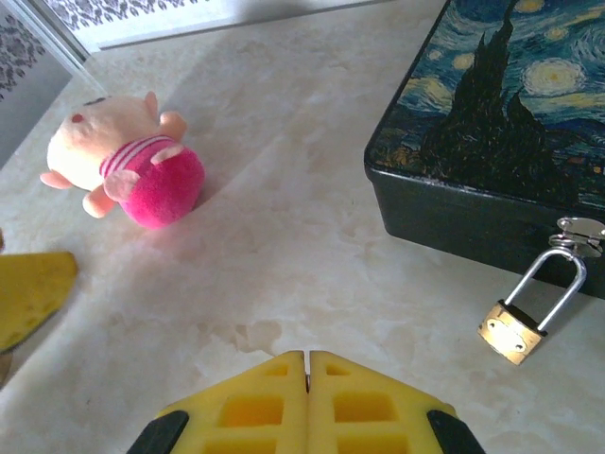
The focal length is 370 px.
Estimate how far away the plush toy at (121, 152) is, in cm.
37.5
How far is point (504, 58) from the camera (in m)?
0.233
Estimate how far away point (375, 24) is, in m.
0.440
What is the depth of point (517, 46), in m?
0.235
